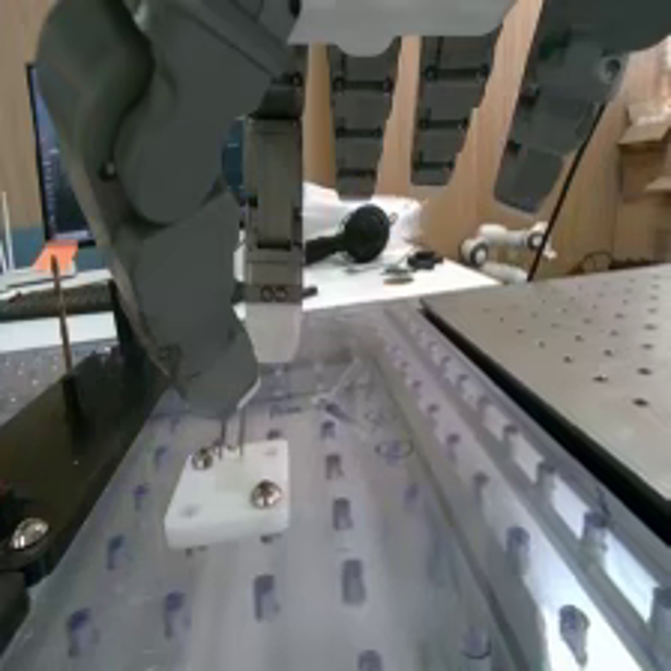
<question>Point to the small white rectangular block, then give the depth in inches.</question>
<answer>(196, 516), 5.2 in</answer>
